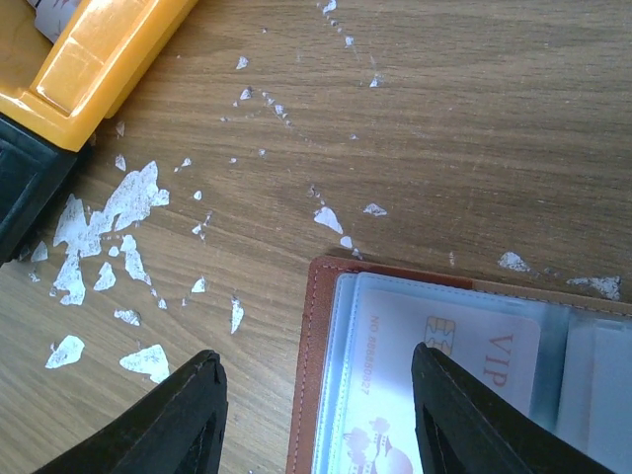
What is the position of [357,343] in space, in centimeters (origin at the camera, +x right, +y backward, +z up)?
(1.4, -13.2, -3.6)

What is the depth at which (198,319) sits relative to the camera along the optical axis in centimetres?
17.7

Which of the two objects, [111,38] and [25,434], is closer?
[111,38]

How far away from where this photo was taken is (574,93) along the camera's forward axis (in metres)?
0.117

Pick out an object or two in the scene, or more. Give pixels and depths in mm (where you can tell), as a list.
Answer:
- brown card holder (313, 326): 144 mm
- orange bin (99, 59): 159 mm
- white card (444, 346)

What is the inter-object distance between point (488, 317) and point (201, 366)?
0.083 m

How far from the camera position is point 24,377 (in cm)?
23.4

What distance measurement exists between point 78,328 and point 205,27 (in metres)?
0.174

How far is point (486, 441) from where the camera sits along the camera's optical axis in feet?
0.198

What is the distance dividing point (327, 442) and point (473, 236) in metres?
0.088

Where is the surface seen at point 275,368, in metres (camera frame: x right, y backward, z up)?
(-0.017, -0.158, -0.053)

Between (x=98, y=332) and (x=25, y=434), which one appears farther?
(x=25, y=434)

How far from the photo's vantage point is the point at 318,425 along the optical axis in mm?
139

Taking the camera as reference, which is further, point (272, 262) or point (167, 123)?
point (167, 123)

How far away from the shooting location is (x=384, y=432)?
127mm

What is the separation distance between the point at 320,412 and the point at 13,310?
221 mm

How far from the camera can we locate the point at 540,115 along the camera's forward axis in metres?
0.121

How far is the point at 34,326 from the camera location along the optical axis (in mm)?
232
